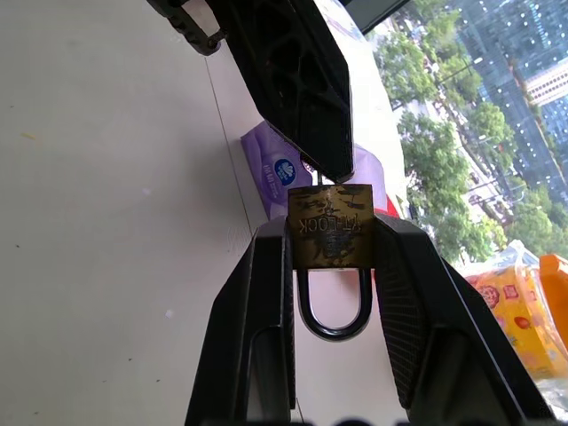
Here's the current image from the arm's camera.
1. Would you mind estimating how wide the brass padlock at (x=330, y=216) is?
about 2.2 cm
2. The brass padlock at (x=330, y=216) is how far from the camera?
about 9.6 cm
